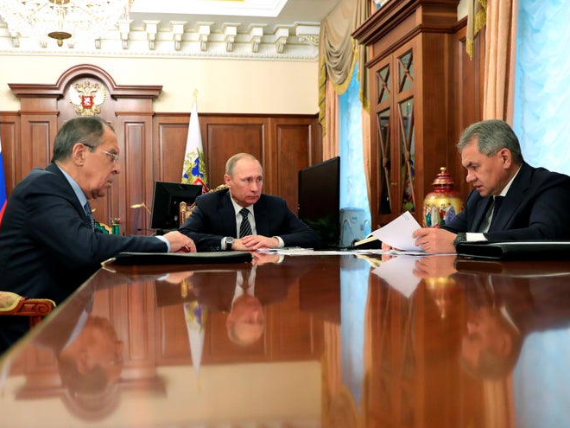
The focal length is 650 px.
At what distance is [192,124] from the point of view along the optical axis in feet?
27.6

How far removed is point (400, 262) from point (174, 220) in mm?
4763

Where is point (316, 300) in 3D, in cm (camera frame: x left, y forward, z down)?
(-4, 87, 12)

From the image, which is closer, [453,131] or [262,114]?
[453,131]

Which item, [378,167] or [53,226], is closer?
[53,226]

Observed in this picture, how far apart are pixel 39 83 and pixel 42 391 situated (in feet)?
28.1

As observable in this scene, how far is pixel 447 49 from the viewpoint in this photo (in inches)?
185

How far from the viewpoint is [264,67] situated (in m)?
8.72

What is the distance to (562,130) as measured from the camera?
3.71 meters

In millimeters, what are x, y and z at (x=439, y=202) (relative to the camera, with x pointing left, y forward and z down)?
(-1029, 4321, -75)

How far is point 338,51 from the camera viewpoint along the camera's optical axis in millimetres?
7401

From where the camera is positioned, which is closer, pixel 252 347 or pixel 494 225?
pixel 252 347

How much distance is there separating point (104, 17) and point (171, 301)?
19.0 feet

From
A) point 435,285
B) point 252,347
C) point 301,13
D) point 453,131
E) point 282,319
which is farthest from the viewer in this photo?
point 301,13

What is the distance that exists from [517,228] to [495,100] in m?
1.57

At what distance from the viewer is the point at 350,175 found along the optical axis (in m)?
7.76

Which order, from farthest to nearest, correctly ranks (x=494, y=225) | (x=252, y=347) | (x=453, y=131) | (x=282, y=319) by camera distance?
(x=453, y=131) > (x=494, y=225) > (x=282, y=319) > (x=252, y=347)

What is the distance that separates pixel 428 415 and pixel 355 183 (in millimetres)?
7346

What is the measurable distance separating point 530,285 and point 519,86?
341cm

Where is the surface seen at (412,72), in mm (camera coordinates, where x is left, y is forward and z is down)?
(-945, 4802, -1051)

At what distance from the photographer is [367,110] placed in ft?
20.3

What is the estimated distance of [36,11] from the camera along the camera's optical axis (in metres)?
5.86

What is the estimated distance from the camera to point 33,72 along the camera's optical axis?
324 inches
